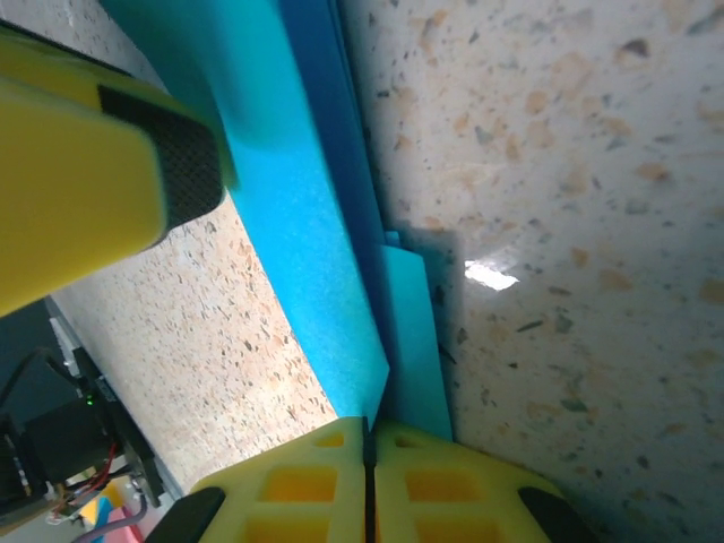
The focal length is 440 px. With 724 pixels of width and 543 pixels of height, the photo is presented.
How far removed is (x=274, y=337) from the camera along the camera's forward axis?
119mm

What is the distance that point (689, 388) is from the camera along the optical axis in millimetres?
48

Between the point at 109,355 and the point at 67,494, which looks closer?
the point at 109,355

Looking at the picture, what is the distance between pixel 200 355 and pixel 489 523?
14.1 centimetres

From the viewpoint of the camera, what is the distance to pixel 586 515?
6.3 centimetres

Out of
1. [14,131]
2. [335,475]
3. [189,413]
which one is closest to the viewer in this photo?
[14,131]

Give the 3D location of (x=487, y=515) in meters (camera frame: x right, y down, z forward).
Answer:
(0.016, 0.031, 0.056)

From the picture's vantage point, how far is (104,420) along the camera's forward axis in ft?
1.293

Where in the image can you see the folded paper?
[317,283]

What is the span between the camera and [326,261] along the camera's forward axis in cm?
7.9

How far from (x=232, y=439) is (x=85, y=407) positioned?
0.994 feet

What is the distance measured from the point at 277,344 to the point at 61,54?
0.079 m

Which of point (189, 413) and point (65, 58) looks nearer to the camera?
point (65, 58)

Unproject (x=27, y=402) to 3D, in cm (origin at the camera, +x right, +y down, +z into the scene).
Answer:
(-32.7, 12.3, 42.6)

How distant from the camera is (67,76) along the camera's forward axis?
7.5 cm

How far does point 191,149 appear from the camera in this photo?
7.8 cm

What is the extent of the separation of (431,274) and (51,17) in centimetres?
19.9

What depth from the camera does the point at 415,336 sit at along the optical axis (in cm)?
7.4
